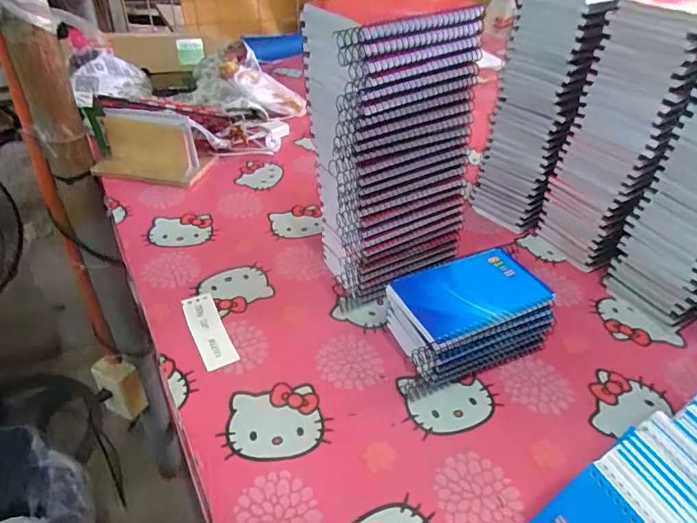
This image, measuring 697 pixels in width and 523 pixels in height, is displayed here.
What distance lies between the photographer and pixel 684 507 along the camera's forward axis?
0.967ft

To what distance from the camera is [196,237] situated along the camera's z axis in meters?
0.619

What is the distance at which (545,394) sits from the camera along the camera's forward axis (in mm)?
443

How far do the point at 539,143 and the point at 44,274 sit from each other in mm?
1328

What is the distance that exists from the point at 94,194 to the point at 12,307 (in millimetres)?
899

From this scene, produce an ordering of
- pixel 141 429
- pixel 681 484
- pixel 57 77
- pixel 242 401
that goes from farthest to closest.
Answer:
pixel 141 429, pixel 57 77, pixel 242 401, pixel 681 484

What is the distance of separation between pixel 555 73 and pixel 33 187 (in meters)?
1.366

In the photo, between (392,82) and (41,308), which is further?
(41,308)

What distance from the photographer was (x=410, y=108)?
16.32 inches

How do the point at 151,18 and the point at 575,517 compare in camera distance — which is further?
the point at 151,18

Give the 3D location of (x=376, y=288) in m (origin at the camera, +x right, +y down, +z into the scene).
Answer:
(0.031, 0.030, 0.527)

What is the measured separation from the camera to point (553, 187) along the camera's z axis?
59.8cm

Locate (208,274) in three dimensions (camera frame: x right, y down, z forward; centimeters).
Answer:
(-16.5, 1.5, 56.9)

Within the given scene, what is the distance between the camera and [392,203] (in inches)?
18.50

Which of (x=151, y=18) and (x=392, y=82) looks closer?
(x=392, y=82)

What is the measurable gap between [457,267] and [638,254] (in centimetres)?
21.3

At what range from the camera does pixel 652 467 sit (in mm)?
315

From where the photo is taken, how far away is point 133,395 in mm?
959

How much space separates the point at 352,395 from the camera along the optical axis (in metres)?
0.435

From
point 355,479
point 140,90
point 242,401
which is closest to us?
point 355,479

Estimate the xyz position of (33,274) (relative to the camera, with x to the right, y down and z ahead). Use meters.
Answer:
(-0.868, 0.035, 1.343)

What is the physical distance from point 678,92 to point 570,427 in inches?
12.81

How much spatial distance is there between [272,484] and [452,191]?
325 mm
